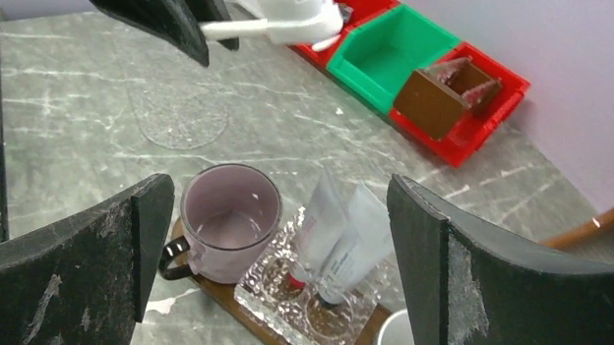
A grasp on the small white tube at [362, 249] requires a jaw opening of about 36mm.
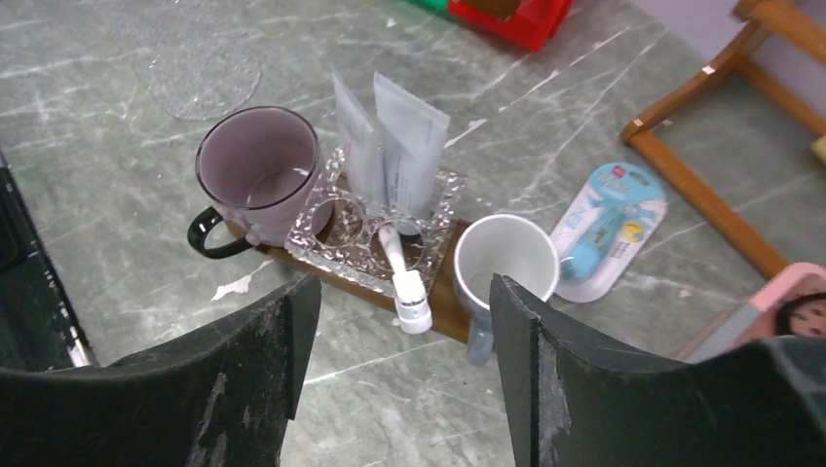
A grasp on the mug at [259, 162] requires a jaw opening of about 82mm.
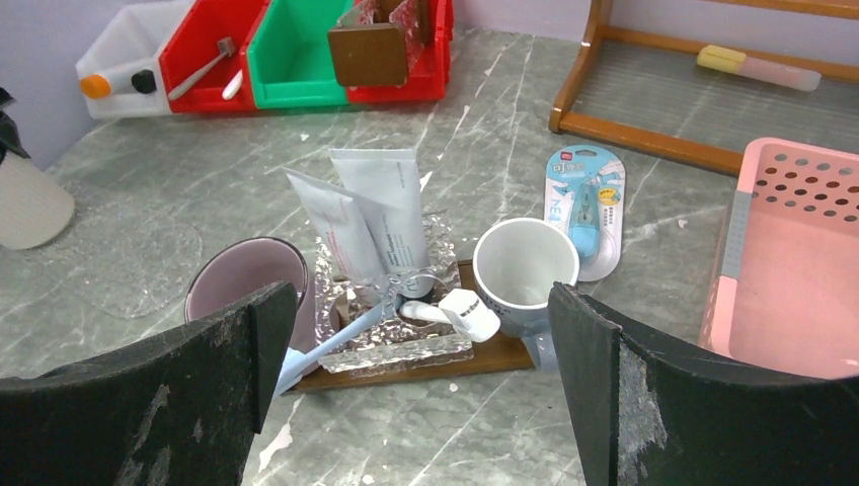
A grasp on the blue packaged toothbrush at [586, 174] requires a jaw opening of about 75mm.
